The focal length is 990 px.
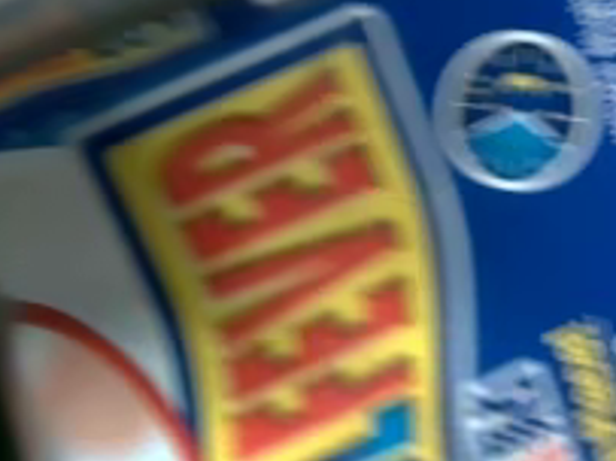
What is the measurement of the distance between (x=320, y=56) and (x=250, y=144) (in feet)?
0.046

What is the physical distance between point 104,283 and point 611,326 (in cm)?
6.8

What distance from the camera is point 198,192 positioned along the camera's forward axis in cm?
12.4

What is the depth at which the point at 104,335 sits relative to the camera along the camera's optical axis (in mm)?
124

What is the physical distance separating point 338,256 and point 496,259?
0.84 inches

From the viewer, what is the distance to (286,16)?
0.409 ft

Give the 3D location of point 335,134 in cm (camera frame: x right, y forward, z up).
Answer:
(0.3, 12.6, 1.2)

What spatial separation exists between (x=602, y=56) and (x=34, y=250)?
0.076m

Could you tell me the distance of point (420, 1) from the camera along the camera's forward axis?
0.126 metres

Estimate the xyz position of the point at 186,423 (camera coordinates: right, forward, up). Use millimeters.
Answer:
(-16, 126, -25)

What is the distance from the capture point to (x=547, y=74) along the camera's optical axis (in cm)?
12.9

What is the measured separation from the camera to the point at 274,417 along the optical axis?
12.8 centimetres

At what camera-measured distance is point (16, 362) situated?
0.122 m

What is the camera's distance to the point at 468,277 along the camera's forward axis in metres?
0.130

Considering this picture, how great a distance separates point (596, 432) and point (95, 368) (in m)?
0.069

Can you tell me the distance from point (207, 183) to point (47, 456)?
0.040 meters

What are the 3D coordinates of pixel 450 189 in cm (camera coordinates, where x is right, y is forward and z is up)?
(1.8, 12.9, 0.5)

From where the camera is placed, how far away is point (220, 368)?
0.414ft
